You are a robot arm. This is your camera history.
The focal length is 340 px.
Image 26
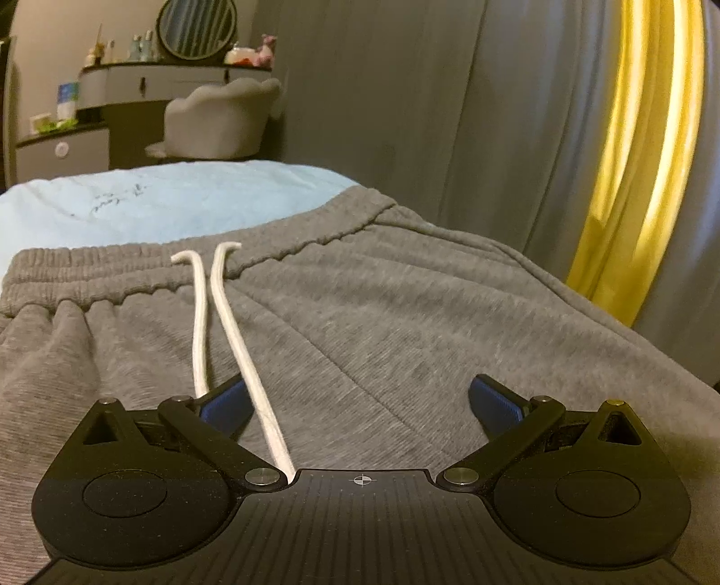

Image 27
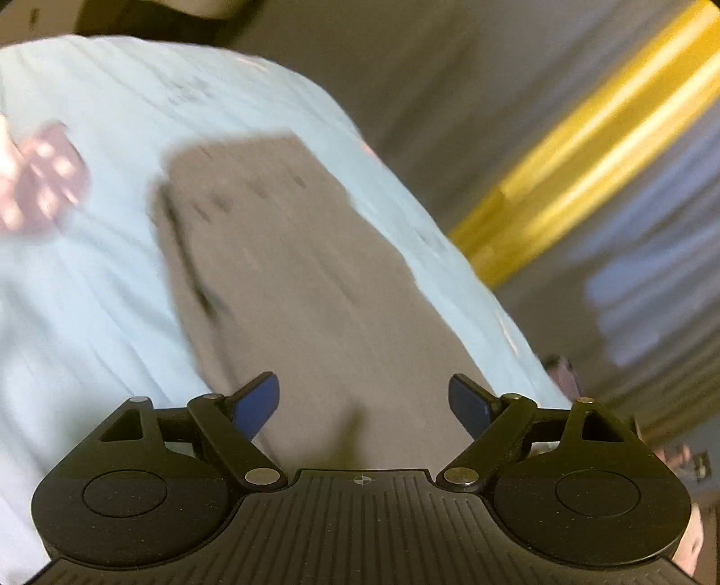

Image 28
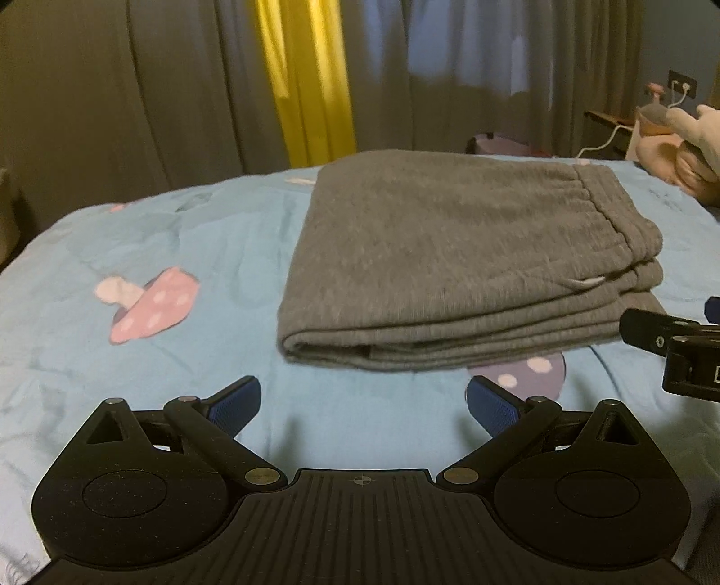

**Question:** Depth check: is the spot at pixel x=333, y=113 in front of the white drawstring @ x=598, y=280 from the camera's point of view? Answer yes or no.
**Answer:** No.

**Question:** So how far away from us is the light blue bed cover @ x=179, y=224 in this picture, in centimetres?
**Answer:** 41

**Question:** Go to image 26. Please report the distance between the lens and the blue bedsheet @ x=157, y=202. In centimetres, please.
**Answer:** 27

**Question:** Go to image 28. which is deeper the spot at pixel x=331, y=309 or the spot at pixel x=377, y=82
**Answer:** spot at pixel x=377, y=82

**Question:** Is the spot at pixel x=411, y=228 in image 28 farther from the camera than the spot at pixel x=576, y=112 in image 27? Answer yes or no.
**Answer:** No.

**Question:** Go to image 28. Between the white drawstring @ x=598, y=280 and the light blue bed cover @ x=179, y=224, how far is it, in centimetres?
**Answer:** 48

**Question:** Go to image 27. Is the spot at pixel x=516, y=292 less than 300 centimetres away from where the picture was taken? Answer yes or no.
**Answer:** Yes.

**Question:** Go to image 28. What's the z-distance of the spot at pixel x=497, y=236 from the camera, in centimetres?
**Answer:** 26

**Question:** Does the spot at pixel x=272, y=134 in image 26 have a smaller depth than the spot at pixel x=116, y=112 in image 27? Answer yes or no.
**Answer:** No.

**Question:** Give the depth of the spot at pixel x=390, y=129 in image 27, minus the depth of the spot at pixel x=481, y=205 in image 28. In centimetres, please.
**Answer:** 78

